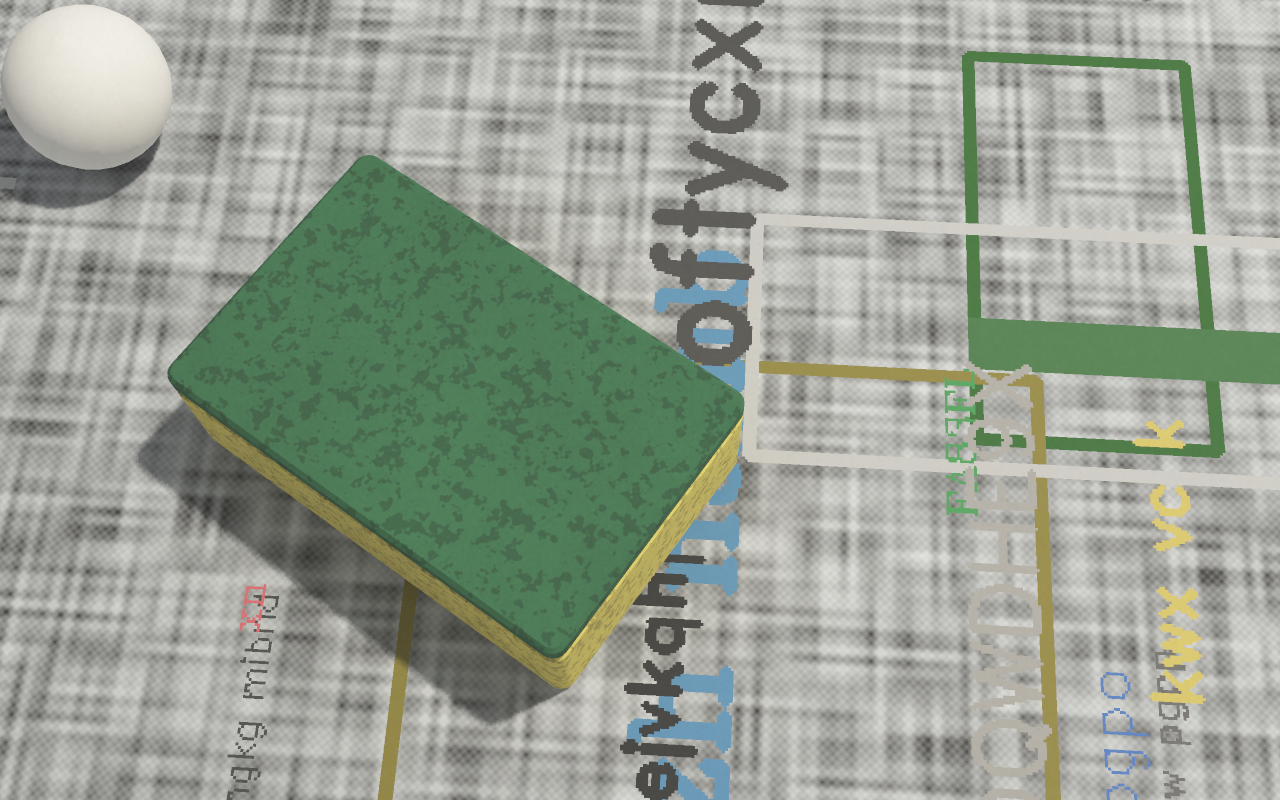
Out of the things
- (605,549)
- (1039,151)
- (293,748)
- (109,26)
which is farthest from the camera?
(1039,151)

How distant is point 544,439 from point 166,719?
106 mm

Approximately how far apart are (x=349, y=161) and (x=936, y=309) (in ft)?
0.501

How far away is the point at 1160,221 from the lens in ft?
1.258

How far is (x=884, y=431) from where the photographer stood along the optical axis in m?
0.363

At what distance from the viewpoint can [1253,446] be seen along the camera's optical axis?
0.360 meters

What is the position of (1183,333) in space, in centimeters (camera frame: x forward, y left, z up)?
(37.2, -13.2, 1.6)

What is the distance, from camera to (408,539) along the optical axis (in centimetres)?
31.6

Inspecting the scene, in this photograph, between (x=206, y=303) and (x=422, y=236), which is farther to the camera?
(x=206, y=303)

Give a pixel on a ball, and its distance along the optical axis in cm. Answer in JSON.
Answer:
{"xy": [86, 87], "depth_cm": 36.0}

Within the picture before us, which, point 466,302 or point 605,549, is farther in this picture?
point 466,302

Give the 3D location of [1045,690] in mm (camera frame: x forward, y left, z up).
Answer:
(339, -90, -64)

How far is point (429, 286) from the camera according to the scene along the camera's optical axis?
0.338 meters

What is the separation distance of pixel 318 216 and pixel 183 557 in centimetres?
8.4

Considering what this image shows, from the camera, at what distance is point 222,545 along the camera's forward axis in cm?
35.4

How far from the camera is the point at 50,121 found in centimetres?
36.3

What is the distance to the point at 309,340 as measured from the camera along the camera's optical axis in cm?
33.3

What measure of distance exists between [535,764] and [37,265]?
17.7 cm
